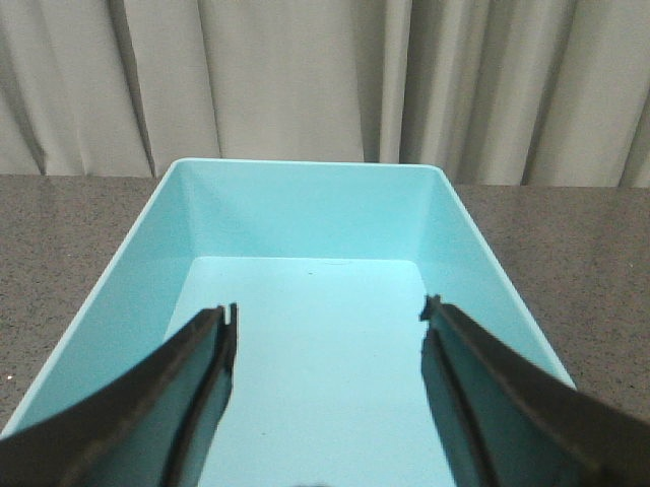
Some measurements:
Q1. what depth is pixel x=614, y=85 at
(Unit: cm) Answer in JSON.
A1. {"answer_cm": 62.3}

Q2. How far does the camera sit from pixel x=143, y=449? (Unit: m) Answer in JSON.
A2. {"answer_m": 0.074}

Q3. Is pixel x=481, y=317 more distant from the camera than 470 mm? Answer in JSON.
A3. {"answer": false}

